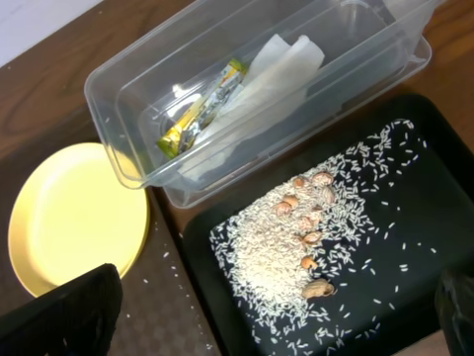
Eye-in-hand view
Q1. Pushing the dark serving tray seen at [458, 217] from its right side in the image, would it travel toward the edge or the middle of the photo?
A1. the middle

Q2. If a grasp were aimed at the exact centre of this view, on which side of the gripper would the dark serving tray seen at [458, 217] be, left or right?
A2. right

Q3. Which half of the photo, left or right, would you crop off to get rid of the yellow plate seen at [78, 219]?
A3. left

